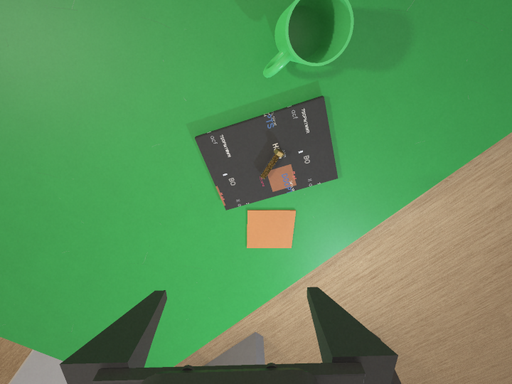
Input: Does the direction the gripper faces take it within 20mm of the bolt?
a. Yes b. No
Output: b. No
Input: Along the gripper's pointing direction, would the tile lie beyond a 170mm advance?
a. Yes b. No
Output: a. Yes
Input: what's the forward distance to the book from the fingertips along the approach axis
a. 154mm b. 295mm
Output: b. 295mm
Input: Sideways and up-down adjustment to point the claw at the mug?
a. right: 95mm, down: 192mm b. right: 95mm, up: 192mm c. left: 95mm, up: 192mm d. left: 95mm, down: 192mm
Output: b. right: 95mm, up: 192mm
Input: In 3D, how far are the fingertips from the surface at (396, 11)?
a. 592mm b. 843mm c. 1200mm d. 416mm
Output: d. 416mm
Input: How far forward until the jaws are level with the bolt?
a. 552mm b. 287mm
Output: b. 287mm
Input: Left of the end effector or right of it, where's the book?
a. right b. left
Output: a. right
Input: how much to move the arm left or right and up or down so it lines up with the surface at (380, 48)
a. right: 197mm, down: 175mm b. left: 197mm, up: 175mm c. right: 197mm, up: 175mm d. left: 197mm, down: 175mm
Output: c. right: 197mm, up: 175mm
